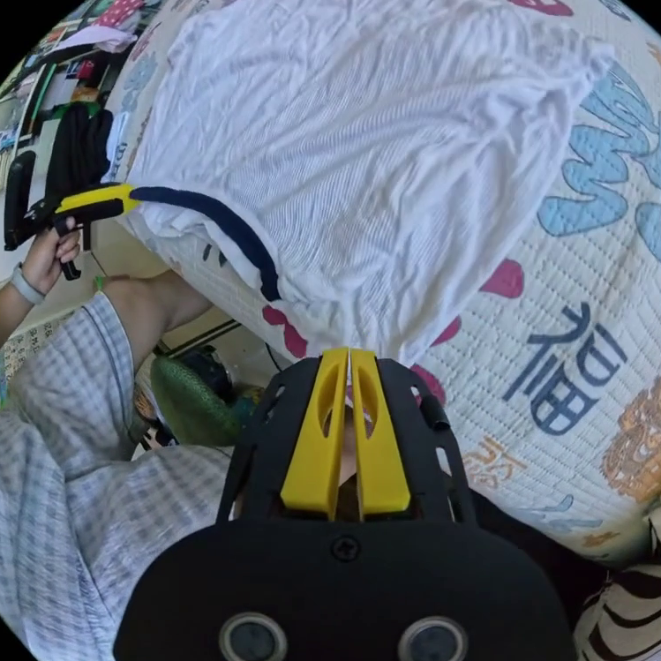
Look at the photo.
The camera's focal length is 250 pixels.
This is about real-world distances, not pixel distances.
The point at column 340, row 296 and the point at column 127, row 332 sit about 32.0 cm from each other.
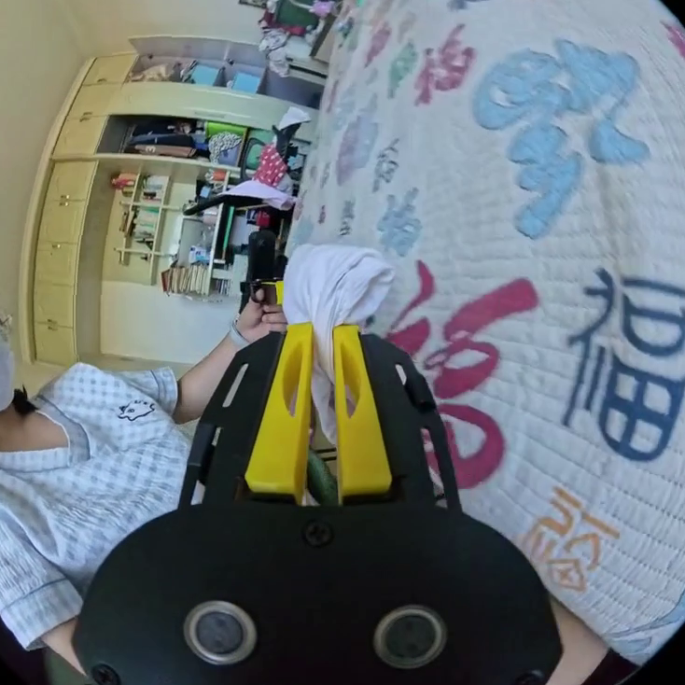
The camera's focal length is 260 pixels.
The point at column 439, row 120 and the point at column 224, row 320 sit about 257.9 cm from each other.
